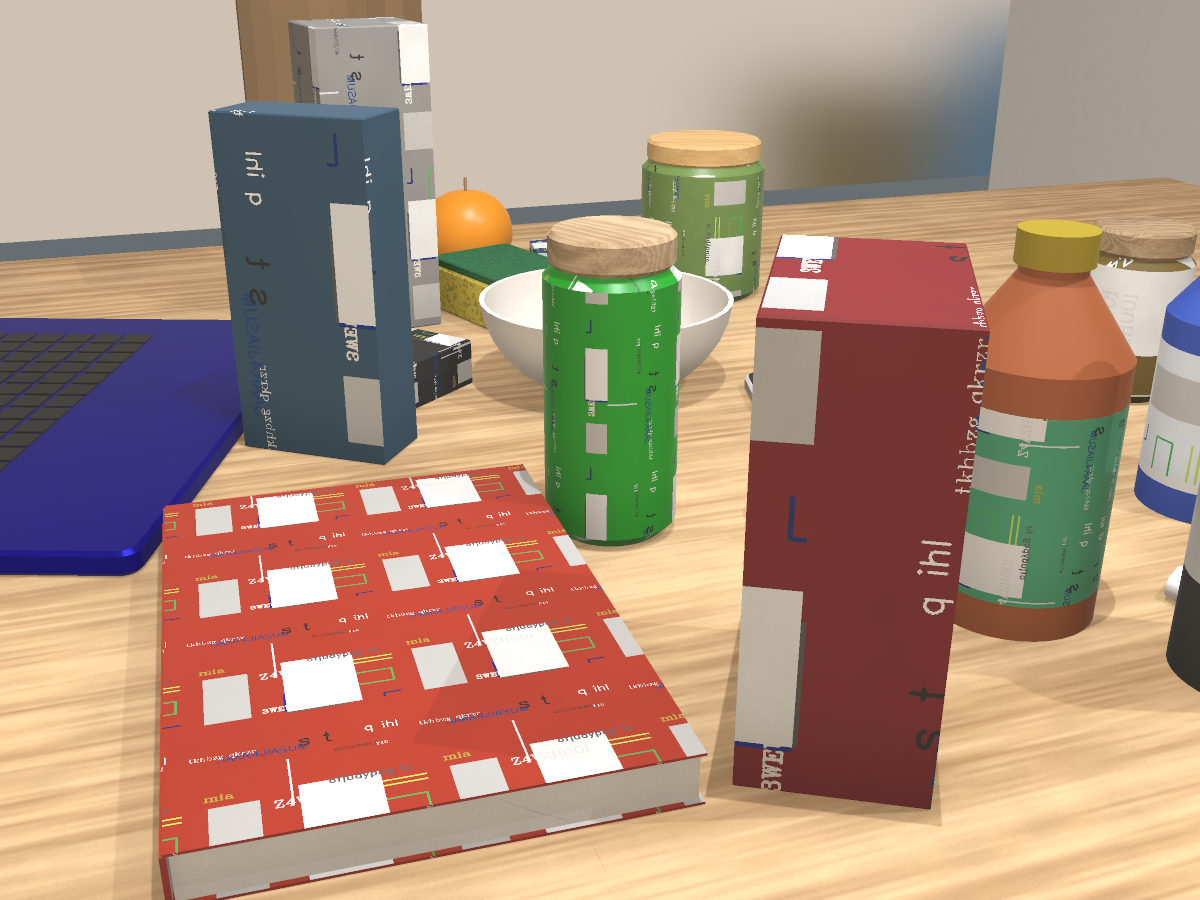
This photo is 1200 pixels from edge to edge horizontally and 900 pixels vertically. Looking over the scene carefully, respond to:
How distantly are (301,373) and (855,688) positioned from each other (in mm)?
366

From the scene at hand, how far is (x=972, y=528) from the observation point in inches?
19.58

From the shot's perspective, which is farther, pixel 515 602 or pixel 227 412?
pixel 227 412

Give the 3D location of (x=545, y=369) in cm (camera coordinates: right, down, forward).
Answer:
(-2.4, -3.5, 56.2)

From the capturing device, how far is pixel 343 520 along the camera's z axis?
0.558 metres

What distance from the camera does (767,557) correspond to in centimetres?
38.6

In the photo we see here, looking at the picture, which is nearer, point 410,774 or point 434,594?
point 410,774

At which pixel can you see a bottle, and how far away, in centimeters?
(1045, 442), 47.2 centimeters

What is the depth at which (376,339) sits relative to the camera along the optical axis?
0.637m

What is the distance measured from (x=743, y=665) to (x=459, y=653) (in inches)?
4.34

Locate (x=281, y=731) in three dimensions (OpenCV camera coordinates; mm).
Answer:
(-102, 90, 414)

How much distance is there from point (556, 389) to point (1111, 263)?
14.18 inches

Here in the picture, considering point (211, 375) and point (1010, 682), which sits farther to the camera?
point (211, 375)

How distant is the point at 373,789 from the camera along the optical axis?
38.6 cm

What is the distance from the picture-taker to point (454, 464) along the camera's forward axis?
0.665 metres

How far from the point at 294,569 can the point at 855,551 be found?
0.241 m

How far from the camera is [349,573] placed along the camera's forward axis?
51.3cm

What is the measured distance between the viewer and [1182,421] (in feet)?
1.940
